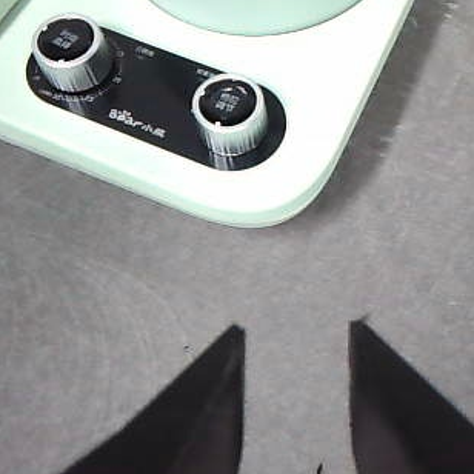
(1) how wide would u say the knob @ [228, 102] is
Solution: 0.032m.
